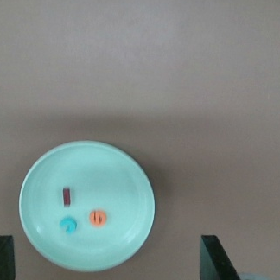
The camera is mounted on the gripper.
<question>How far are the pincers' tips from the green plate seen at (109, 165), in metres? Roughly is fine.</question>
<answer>Approximately 0.34 metres.</answer>
